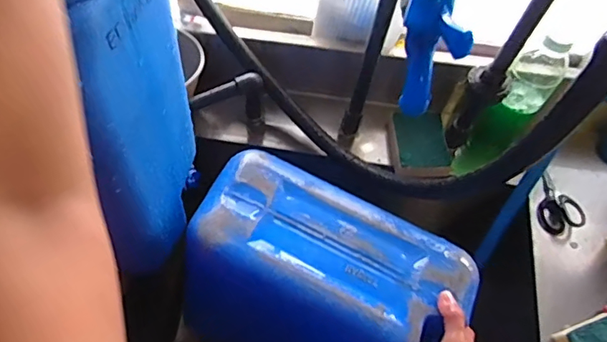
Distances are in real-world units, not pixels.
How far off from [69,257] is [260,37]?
579 mm

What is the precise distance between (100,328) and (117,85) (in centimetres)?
22.1

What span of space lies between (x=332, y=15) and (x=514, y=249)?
0.42 m

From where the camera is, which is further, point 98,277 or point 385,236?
point 385,236

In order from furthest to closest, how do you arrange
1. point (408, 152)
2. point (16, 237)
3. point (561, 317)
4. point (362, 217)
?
point (408, 152) > point (561, 317) > point (362, 217) > point (16, 237)

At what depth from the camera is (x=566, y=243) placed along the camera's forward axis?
694 millimetres

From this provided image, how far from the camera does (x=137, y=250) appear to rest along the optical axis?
546 millimetres

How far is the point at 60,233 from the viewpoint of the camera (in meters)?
0.19

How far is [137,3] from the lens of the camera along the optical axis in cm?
34.8

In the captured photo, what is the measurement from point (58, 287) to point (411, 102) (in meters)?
0.28

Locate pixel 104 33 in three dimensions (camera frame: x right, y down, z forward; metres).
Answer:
(-0.136, -0.094, 0.321)

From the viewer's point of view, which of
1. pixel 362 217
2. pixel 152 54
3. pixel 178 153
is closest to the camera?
pixel 152 54

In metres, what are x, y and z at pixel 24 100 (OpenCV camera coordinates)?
(-0.120, -0.031, 0.197)

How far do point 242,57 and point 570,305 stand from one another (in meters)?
0.54

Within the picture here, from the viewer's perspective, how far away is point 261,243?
52.1 centimetres

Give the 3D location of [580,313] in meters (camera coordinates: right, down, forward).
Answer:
(0.334, 0.177, 0.636)

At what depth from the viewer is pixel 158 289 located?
3.190 ft

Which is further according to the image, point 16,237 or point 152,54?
point 152,54

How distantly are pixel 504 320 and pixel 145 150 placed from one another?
57.7cm

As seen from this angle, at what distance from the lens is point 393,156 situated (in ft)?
2.43

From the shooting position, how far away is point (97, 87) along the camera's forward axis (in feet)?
1.10

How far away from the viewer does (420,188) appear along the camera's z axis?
0.60 metres

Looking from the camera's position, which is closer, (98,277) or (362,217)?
(98,277)
